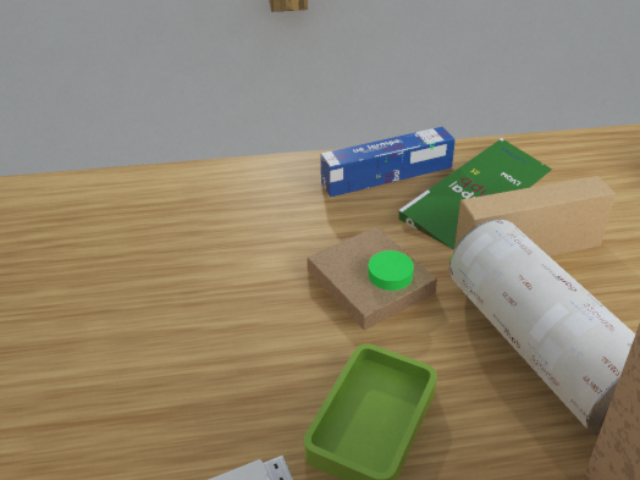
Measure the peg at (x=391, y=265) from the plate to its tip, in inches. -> 0.3
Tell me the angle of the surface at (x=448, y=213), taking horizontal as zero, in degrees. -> 10
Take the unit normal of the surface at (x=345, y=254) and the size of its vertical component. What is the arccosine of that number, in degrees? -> 0
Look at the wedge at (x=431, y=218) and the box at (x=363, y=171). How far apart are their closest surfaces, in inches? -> 0.4
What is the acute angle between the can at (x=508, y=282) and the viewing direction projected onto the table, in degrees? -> 24
